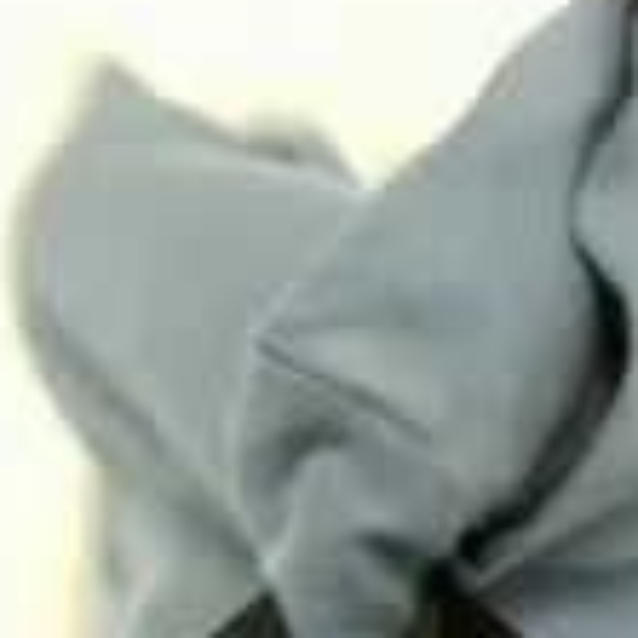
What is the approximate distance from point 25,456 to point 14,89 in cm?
10.1

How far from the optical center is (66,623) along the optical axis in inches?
14.38

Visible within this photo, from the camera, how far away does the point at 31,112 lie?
1.193 ft

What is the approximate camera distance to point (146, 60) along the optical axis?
1.167ft

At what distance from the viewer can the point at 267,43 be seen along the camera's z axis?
1.142 feet

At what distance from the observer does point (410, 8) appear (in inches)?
13.35

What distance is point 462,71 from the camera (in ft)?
1.104

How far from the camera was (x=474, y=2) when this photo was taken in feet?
1.100

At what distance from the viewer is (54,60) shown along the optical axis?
36.2cm

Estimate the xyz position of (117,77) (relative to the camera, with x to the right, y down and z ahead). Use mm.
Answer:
(-54, -65, 356)

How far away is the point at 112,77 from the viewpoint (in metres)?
0.356

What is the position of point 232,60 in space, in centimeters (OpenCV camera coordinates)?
(-2.3, -6.8, 35.0)

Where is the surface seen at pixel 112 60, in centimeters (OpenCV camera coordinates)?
(-5.6, -7.0, 35.8)

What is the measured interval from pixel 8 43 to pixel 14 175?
1.42 inches

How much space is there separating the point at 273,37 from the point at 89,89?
52 mm
